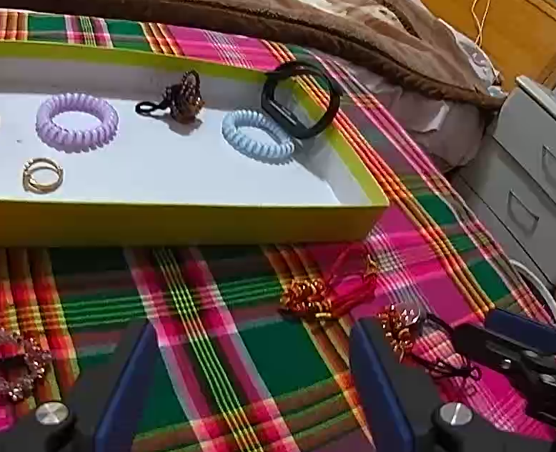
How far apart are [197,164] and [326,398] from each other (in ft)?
0.52

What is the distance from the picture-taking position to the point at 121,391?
0.09 meters

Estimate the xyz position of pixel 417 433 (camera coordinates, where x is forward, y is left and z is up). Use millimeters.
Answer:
(75, -27, -40)

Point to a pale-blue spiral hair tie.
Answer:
(258, 141)

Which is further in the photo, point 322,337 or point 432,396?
point 322,337

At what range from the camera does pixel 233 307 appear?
208 millimetres

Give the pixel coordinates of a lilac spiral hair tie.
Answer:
[77,124]

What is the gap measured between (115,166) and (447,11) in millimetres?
1512

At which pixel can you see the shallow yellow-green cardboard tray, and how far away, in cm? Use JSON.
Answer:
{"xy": [129, 220], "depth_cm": 18.8}

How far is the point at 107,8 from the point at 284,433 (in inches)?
20.11

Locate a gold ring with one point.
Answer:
[41,175]

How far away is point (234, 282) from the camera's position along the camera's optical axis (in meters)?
0.22

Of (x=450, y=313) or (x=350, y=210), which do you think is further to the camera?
(x=450, y=313)

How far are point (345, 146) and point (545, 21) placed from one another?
1.27 m

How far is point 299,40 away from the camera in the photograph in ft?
2.04

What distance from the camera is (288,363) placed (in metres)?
0.20

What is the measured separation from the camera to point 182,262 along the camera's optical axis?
0.21 metres

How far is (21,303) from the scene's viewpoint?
0.522ft

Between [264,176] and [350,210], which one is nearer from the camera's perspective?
[350,210]

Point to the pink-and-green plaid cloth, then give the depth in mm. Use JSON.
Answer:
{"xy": [244, 438], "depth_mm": 163}

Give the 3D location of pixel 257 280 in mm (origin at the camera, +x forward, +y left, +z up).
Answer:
(226, 10, -28)

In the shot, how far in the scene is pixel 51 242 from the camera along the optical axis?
7.11 inches
